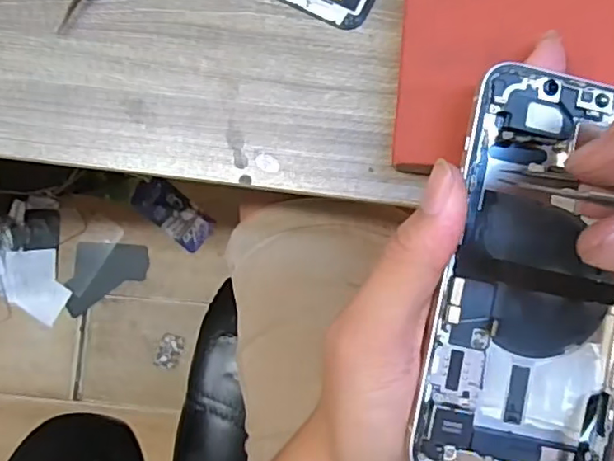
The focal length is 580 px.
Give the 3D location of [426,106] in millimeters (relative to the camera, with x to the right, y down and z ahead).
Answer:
(49, -51, 230)

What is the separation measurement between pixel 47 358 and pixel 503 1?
1065 millimetres

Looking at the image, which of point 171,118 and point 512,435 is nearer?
point 512,435

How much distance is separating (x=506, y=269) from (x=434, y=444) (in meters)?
0.064

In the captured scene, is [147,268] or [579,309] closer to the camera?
[579,309]

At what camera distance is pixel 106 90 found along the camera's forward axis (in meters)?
0.286

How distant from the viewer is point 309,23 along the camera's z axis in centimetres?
27.2

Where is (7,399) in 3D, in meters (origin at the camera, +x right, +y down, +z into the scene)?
(-0.537, 0.297, 1.100)

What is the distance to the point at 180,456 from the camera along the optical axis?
1.804ft

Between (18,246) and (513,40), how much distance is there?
104.8 cm

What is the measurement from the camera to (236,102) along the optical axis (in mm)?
278

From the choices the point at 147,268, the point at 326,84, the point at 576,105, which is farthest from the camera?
the point at 147,268

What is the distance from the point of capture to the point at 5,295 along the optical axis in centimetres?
107.5

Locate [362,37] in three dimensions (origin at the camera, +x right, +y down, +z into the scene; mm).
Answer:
(27, -94, 269)

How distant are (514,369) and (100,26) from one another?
9.73 inches

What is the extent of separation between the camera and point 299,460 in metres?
0.249

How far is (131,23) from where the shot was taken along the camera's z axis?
0.284m

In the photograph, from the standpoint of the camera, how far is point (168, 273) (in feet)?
3.464

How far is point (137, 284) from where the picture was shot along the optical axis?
1062 millimetres

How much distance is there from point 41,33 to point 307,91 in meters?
0.140

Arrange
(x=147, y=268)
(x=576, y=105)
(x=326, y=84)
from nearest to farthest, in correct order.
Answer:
(x=576, y=105) < (x=326, y=84) < (x=147, y=268)

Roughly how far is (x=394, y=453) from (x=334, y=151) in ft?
0.437

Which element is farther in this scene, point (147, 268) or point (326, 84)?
point (147, 268)
